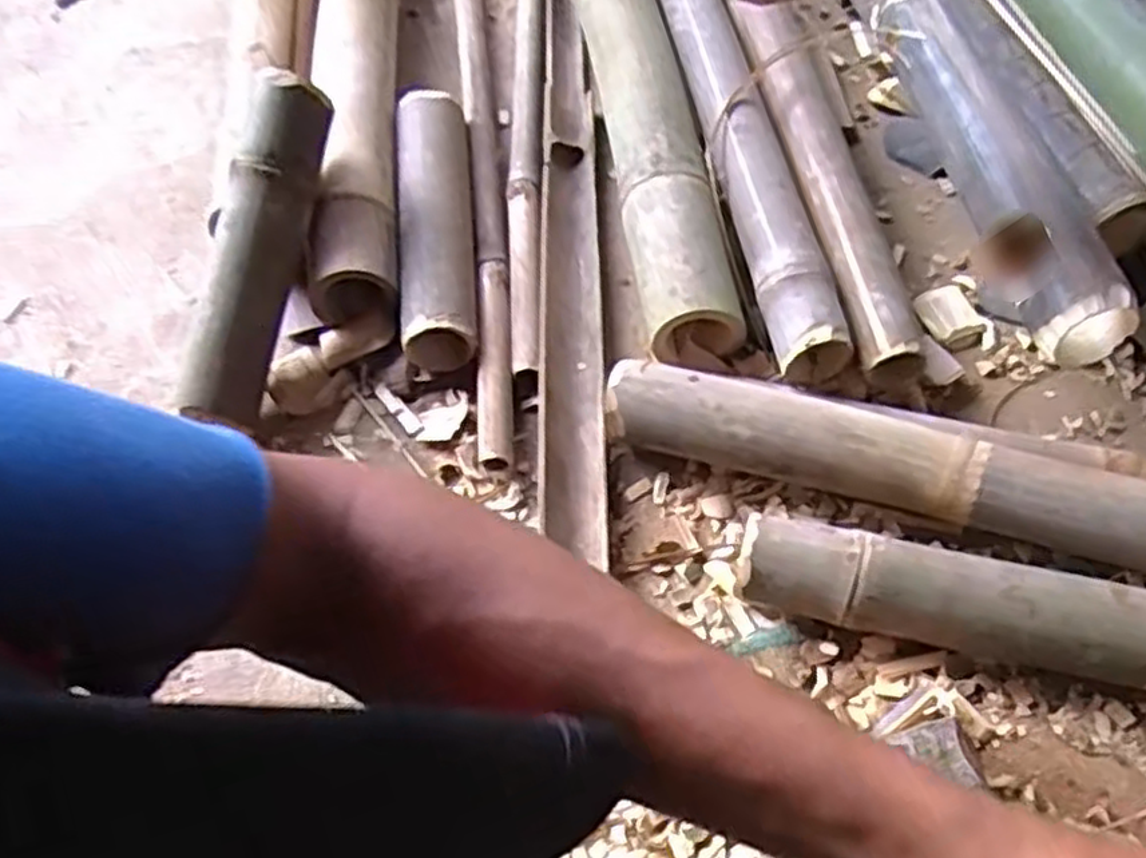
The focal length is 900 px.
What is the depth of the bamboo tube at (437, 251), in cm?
73.9
